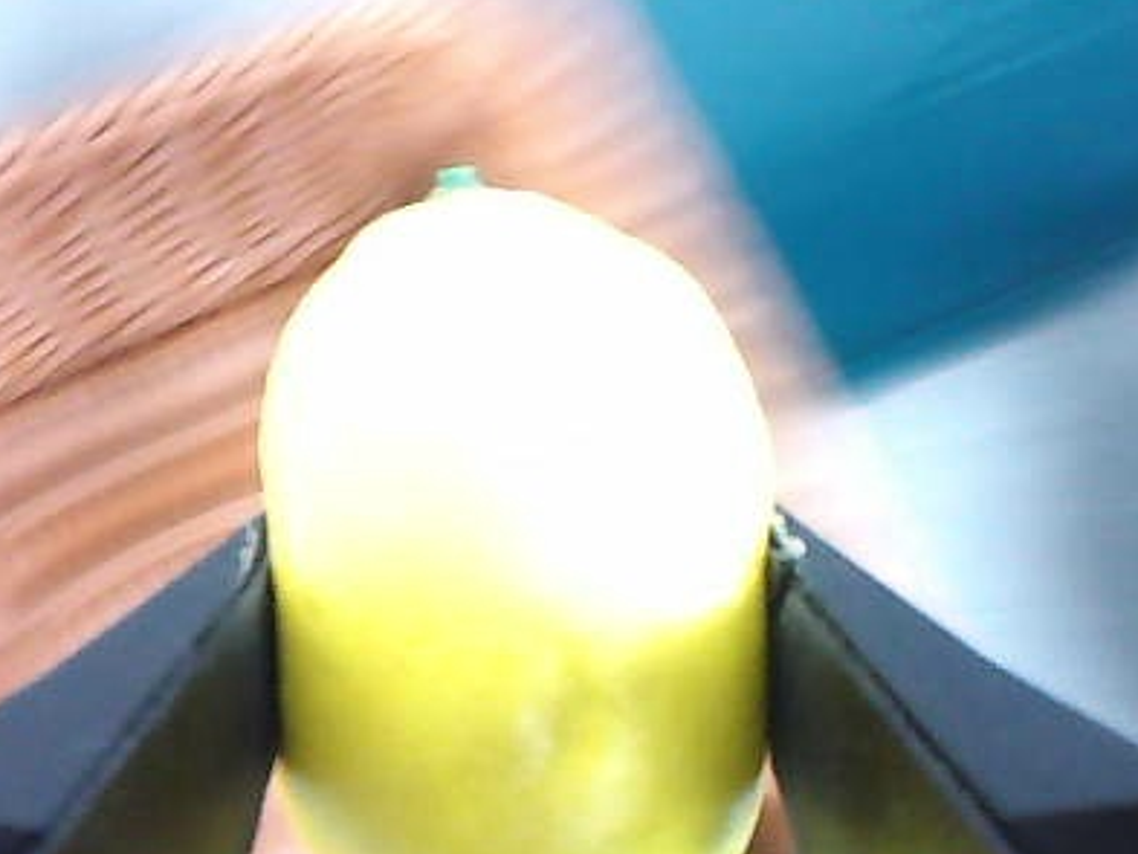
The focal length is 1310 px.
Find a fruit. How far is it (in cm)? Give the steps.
Location: (519, 464)
Opposite edges: (276, 574), (763, 574)
Size in pixels = 763 − 276 = 487 px
Physical size ≈ 4.2 cm
Depth = focal length × physical size ÷ size in pixels = 1310 × 4.2 ÷ 487 = 11.3 cm
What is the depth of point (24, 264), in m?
0.283
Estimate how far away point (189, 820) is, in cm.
9.9
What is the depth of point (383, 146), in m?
0.310
